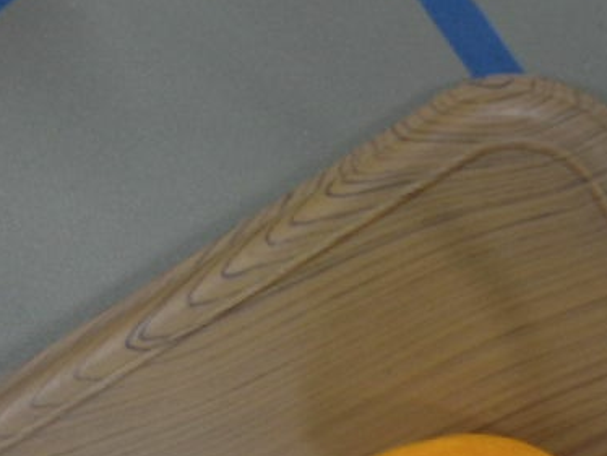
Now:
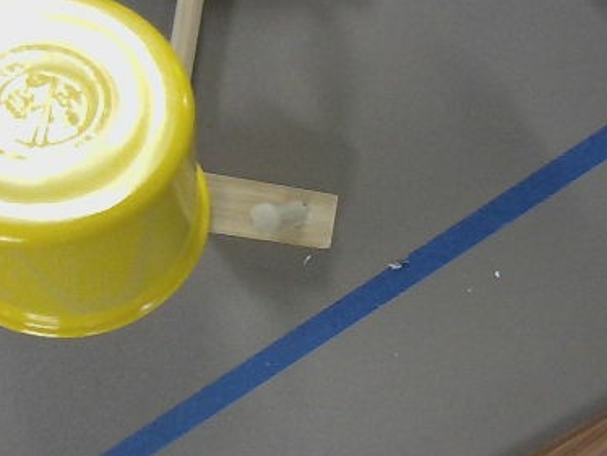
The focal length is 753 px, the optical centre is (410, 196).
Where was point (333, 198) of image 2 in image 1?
out of view
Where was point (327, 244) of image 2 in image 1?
out of view
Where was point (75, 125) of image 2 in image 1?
out of view
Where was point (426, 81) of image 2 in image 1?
out of view
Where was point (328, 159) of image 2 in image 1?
out of view
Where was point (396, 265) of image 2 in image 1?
out of view
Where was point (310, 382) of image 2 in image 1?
out of view
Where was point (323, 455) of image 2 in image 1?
out of view
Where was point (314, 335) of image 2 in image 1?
out of view
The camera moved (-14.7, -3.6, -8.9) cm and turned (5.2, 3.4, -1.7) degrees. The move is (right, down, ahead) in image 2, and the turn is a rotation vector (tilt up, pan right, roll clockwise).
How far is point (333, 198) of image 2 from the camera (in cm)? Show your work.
In image 1: out of view, so can't triangulate
Depth ≈ 24.9 cm
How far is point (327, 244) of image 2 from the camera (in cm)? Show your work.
In image 1: out of view, so can't triangulate
Depth ≈ 24.9 cm
